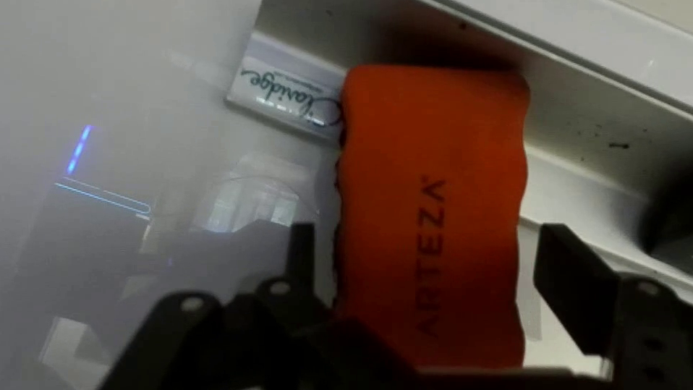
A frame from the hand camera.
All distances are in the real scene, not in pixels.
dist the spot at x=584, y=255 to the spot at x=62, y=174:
16.0 cm
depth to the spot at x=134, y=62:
17.8 cm
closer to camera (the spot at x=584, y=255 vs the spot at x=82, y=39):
the spot at x=584, y=255
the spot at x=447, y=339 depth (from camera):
15.5 cm
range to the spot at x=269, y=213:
18.5 cm
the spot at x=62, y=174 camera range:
17.3 cm
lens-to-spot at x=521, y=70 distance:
15.1 cm
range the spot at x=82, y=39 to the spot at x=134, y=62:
1.8 cm
